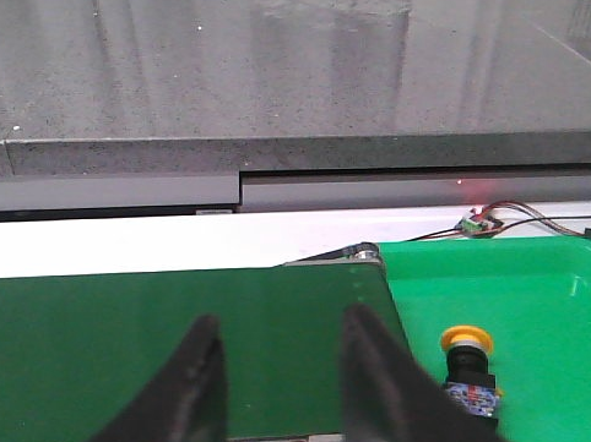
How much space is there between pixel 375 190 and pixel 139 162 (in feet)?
0.826

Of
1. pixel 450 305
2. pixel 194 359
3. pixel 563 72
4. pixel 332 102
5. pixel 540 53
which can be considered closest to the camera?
pixel 194 359

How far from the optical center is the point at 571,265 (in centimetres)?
55.7

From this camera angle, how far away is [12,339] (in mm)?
398

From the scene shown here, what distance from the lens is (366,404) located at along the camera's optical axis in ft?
0.298

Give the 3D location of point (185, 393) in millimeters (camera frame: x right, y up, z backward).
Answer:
(-15, -24, -84)

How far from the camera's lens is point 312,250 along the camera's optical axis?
1.938ft

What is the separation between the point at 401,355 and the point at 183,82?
654 mm

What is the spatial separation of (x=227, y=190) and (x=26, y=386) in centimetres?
31.5

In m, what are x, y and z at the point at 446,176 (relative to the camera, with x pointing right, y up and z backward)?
(0.163, 0.048, -0.650)

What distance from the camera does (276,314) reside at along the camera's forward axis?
0.419 m

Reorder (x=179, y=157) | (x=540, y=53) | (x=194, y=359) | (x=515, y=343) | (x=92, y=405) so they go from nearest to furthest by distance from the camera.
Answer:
(x=194, y=359), (x=92, y=405), (x=515, y=343), (x=179, y=157), (x=540, y=53)

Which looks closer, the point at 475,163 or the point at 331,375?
the point at 331,375

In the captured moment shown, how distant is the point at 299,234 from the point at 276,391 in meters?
0.262

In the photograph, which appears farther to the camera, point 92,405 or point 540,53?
point 540,53

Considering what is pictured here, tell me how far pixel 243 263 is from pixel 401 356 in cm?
48.1

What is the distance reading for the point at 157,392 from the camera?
8.5 centimetres

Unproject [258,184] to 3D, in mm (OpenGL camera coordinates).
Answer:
(-40, 39, -639)

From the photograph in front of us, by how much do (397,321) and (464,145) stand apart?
0.855ft

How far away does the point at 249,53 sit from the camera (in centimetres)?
79.5

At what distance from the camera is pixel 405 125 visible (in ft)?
2.020

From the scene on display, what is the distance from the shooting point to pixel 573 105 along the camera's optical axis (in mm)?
661

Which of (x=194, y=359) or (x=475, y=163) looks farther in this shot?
(x=475, y=163)
